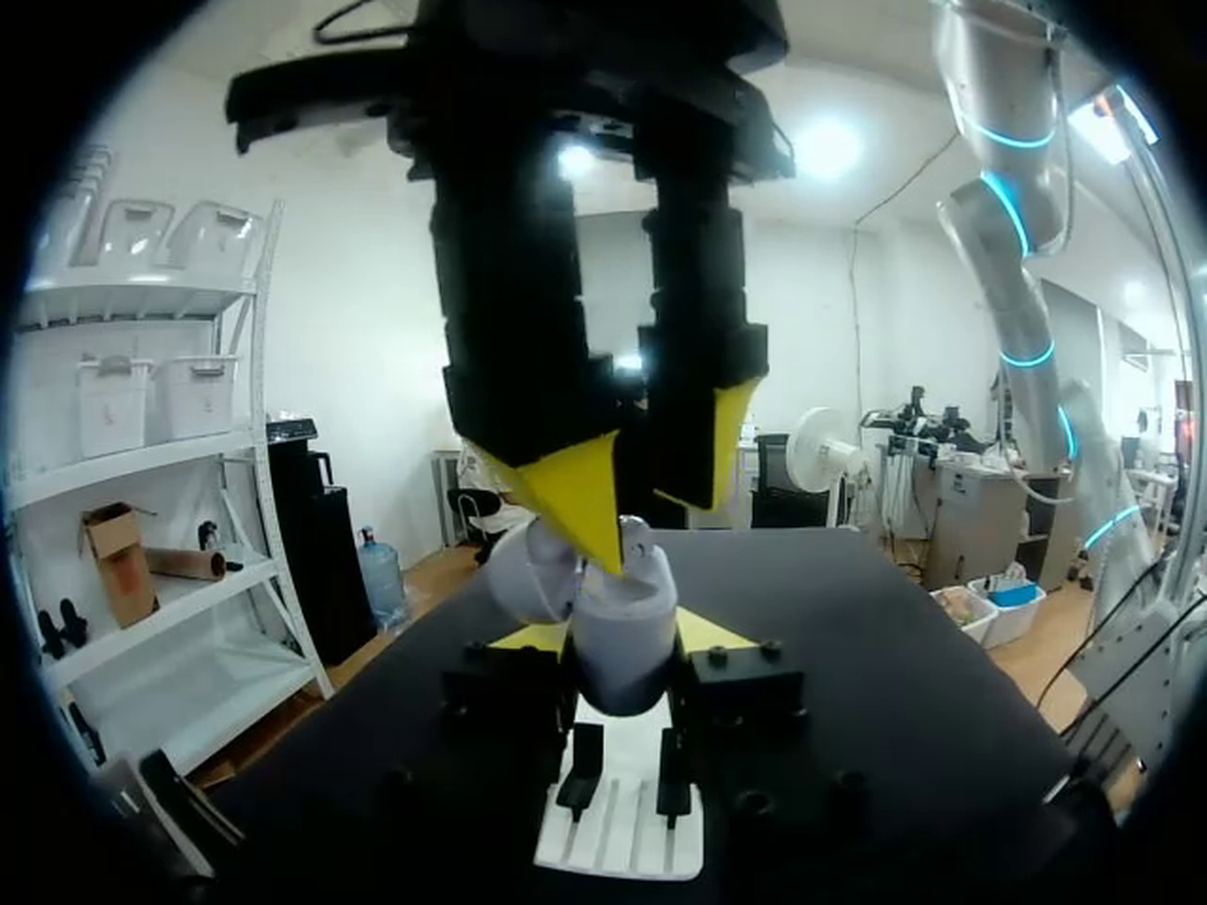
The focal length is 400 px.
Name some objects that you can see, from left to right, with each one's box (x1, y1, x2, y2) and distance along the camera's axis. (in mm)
1. blue water jug: [358, 526, 409, 634]; 1520 mm
2. black office chair: [447, 488, 502, 564]; 1798 mm
3. black office chair: [751, 434, 828, 528]; 1775 mm
4. white fan: [786, 407, 868, 528]; 1364 mm

